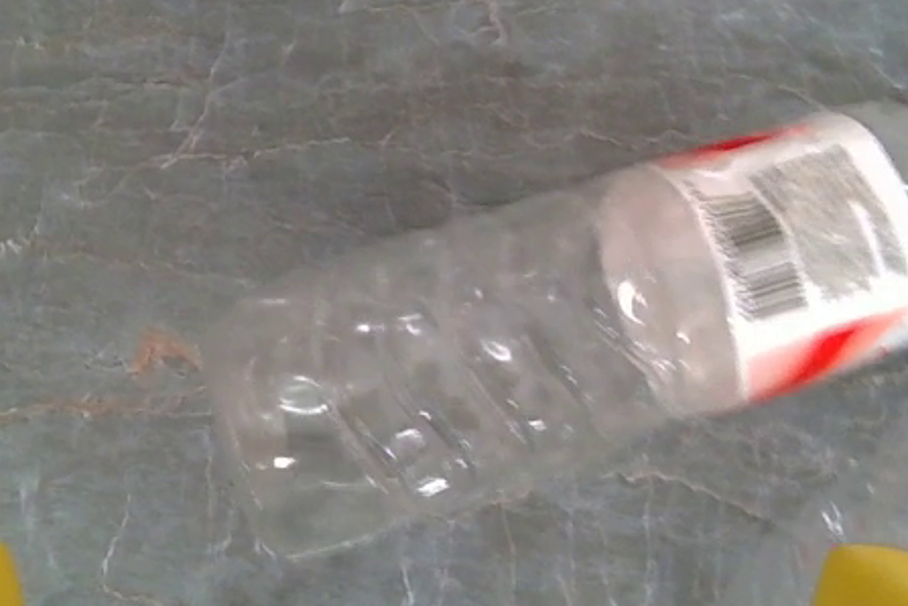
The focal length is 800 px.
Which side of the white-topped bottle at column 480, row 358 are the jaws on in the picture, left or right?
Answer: Left.
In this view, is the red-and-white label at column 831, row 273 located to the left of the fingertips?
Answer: Nope.
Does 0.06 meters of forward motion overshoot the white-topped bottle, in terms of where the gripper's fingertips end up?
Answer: Nope.
